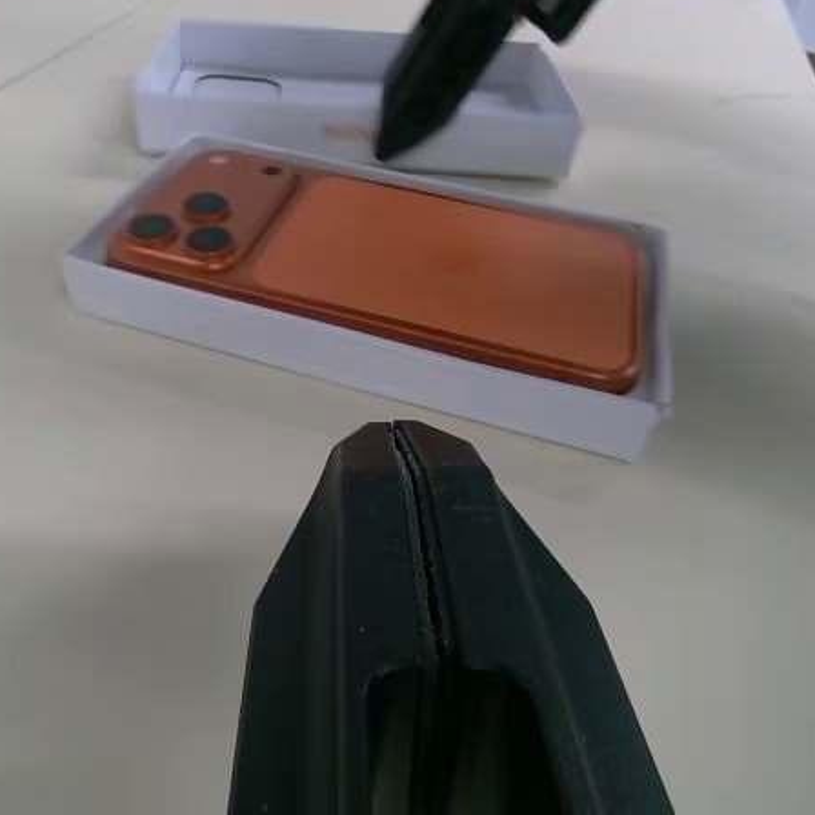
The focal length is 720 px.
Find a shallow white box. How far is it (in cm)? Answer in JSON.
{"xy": [344, 362], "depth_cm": 20.6}
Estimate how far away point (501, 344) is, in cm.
19.4
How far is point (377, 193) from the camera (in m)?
0.247
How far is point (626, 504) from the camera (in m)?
0.186
